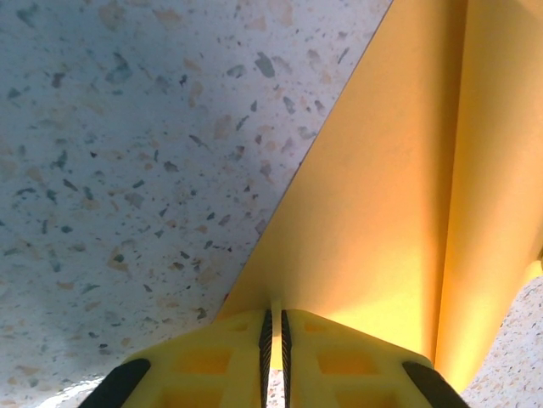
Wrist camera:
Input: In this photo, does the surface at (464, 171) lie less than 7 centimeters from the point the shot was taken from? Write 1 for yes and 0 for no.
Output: 0
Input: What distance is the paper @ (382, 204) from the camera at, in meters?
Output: roughly 0.088 meters
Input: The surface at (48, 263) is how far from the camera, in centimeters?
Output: roughly 6.8 centimeters
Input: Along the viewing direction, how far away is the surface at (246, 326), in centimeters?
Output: roughly 7.7 centimeters
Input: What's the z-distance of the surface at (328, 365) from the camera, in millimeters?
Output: roughly 69 millimeters
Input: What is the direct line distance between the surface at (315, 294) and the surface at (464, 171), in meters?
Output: roughly 0.053 meters
